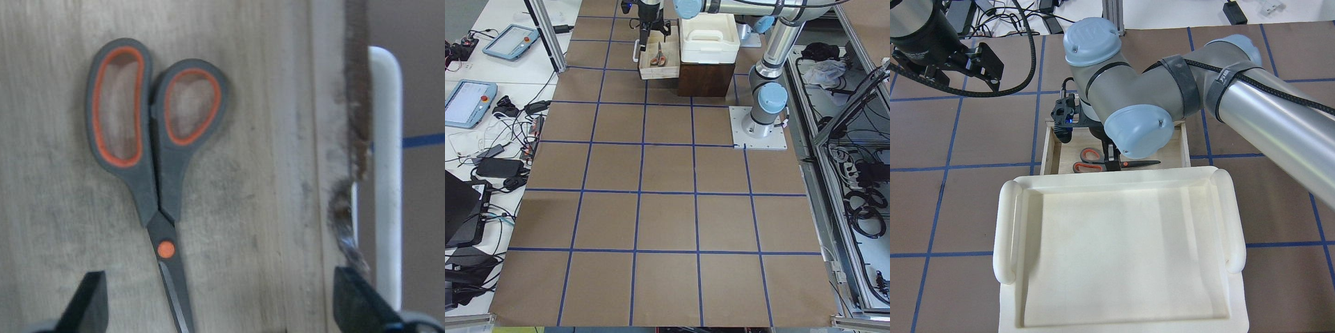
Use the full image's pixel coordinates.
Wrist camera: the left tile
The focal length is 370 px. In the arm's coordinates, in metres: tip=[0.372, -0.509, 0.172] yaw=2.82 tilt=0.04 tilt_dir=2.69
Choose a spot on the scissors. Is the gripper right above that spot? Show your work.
Scissors: pixel (160, 189)
Going straight down, the gripper lands at: (206, 226)
Error right in the image ≈ -0.028 m
Error up in the image ≈ 0.023 m
Image right, in the arm's axes = (cos(yaw), sin(yaw)) = (cos(2.82), sin(2.82)) = (-0.949, 0.316)
Image up, in the arm's axes = (-sin(yaw), cos(yaw)) = (-0.316, -0.949)
Move = error right * image right + error up * image up = -0.028 * (-0.949, 0.316) + 0.023 * (-0.316, -0.949) = (0.019, -0.031) m
New position = tip + move = (0.372, -0.509) + (0.019, -0.031) = (0.391, -0.540) m
Length of the move = sqrt(0.019^2 + (-0.031)^2) = 0.036 m
Lined up (within 0.02 m)? 0.036 >= 0.02, so no
